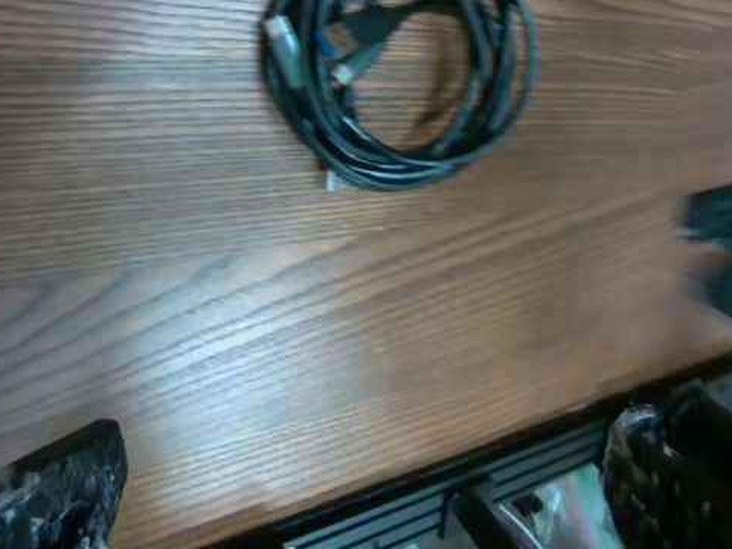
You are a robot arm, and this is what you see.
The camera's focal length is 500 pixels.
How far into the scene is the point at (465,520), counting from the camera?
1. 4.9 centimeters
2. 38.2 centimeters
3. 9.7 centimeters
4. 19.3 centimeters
2. 38.2 centimeters

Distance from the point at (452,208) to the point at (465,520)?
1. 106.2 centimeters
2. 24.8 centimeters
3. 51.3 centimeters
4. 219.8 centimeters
2. 24.8 centimeters

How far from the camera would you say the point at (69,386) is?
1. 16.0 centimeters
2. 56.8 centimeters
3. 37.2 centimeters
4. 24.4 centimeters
4. 24.4 centimeters

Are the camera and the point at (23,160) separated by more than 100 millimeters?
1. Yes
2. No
1. Yes

